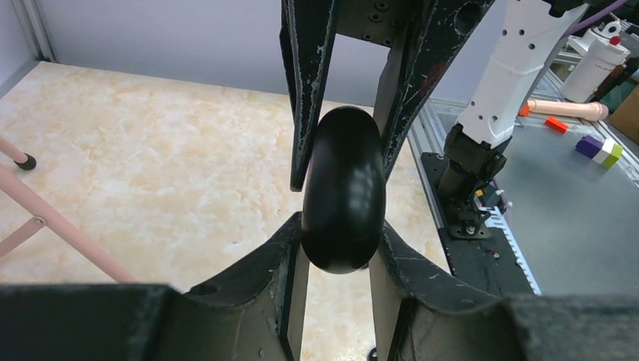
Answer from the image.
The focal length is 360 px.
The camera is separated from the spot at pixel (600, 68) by 0.920 m.
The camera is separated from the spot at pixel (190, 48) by 0.750 m.
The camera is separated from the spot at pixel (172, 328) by 0.041 m.
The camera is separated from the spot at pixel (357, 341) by 0.423 m.
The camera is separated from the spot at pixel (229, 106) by 0.701 m.
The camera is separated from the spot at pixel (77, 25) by 0.712 m.
